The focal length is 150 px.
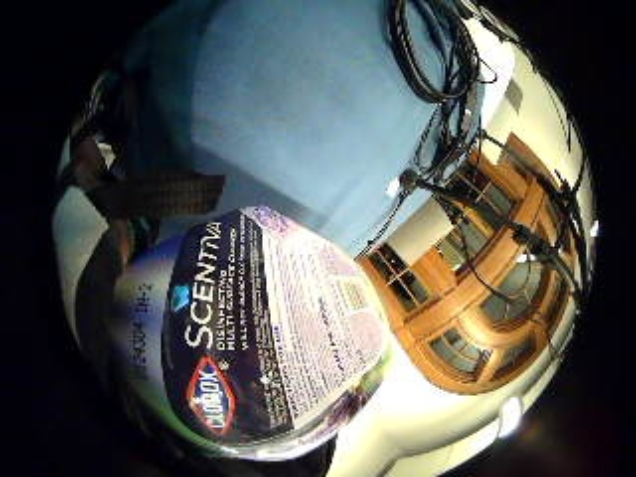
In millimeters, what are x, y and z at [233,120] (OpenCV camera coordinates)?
(-56, -68, 71)

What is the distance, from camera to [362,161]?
148 mm

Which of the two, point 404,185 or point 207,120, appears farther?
point 404,185

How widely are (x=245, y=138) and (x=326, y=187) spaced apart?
0.091m

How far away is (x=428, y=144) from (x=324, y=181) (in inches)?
6.94

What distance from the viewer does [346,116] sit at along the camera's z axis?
0.337 feet

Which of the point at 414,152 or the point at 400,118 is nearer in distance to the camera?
the point at 400,118

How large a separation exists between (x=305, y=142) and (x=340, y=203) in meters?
0.092

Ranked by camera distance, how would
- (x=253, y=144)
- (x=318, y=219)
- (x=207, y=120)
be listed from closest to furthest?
(x=207, y=120), (x=253, y=144), (x=318, y=219)

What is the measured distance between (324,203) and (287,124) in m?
0.095

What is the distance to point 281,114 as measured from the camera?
0.271ft

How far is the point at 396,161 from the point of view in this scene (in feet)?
0.563

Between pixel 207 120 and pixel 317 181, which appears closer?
pixel 207 120

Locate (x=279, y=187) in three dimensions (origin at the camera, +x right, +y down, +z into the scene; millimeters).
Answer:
(-38, -37, 126)

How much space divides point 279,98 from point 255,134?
0.029 m

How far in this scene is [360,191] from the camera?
184 millimetres

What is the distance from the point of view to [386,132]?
0.424 feet

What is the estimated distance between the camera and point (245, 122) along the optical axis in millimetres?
75

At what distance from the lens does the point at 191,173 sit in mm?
77

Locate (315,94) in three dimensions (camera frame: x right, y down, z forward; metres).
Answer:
(-0.005, -0.094, 0.081)

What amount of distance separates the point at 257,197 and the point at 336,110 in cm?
9.7

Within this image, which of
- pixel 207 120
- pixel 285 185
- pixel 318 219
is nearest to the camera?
pixel 207 120

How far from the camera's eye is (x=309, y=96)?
0.080m
